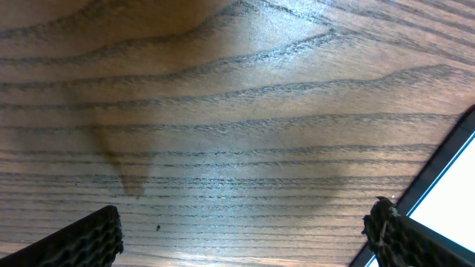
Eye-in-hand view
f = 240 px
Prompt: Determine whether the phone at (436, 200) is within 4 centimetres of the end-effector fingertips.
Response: no

